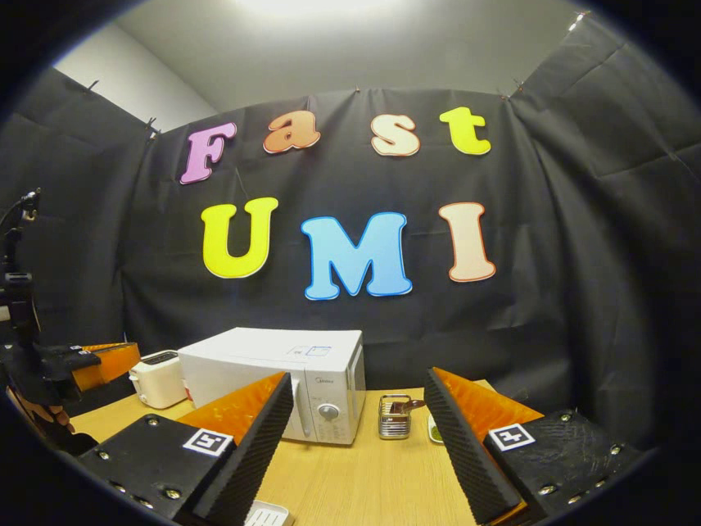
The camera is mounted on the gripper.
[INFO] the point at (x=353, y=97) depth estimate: 0.948 m
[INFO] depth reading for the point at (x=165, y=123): 1.550 m
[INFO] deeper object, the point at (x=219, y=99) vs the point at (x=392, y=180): the point at (x=219, y=99)
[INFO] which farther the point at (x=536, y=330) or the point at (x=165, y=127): the point at (x=165, y=127)
